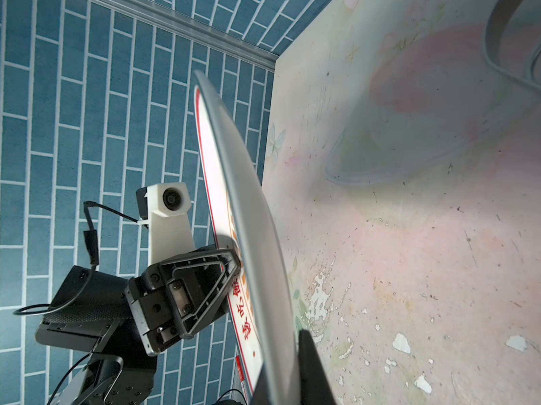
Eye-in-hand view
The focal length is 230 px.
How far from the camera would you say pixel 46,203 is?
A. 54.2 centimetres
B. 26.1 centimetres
A
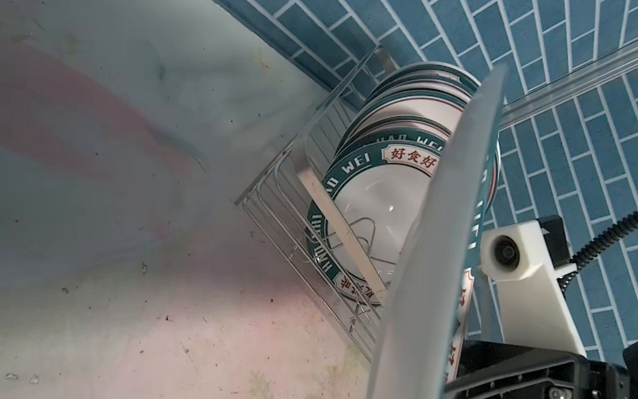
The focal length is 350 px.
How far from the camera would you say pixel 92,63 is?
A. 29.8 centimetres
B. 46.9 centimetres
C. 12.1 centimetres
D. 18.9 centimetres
A
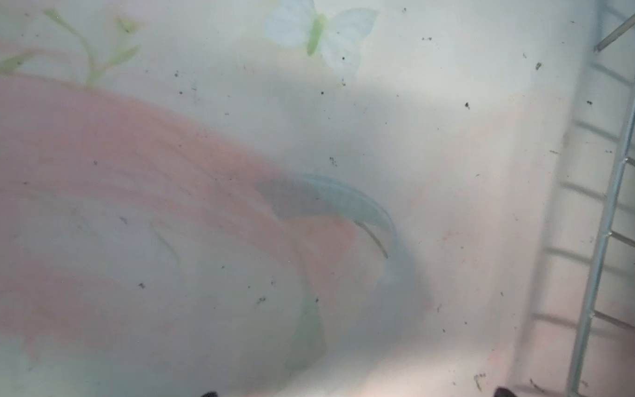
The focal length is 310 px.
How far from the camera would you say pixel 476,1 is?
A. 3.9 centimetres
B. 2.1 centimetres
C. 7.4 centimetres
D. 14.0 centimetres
D
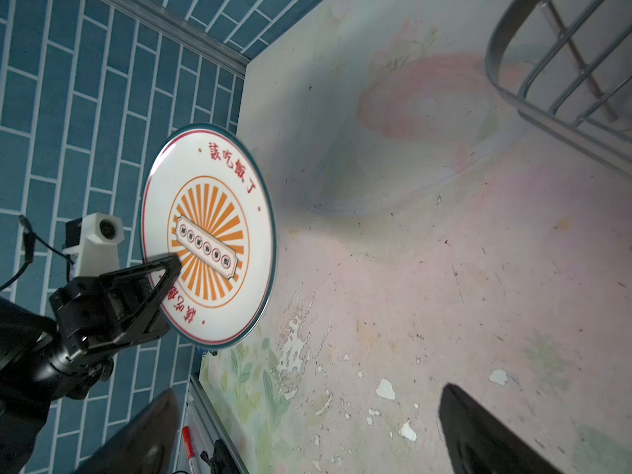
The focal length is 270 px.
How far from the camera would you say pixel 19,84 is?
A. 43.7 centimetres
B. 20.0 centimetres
A
